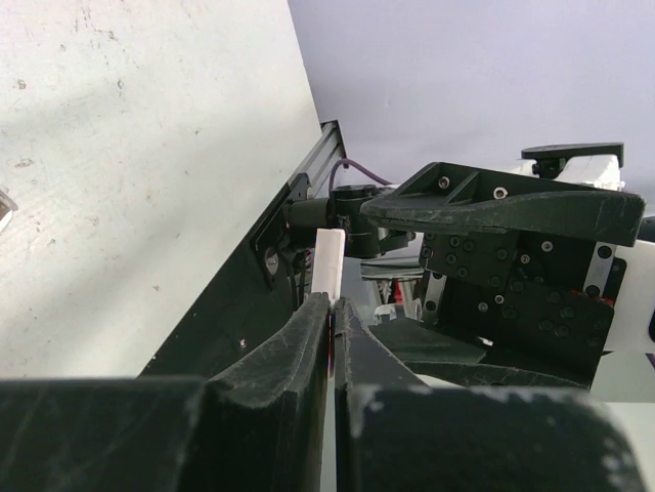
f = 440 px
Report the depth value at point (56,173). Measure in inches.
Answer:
It's 10.7 inches away.
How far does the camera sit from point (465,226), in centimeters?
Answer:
Somewhere near 18.5 centimeters.
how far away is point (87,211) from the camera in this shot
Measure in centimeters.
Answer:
I'd say 29.0 centimeters.
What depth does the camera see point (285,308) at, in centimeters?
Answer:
It's 54.7 centimeters away.
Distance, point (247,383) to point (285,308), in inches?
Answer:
Roughly 18.8 inches.
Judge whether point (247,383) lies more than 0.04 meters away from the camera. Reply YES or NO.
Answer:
YES.
